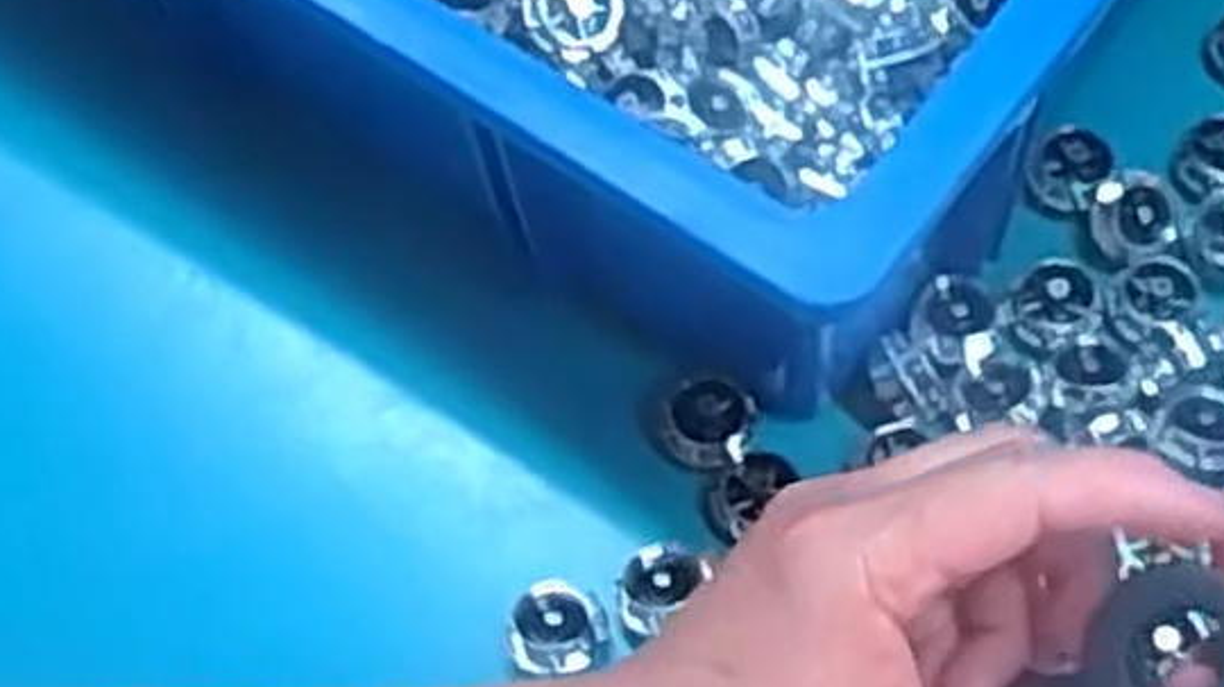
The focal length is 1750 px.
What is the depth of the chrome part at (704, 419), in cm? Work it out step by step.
Edges: (652, 424), (755, 423)
Physical span: about 2.7 cm
Span in pixels = sqrt((755 - 652)^2 + (424 - 423)^2) = 103 px
Distance = focal length * physical span / span in pixels = 1750 * 2.7 / 103 = 45.9 cm
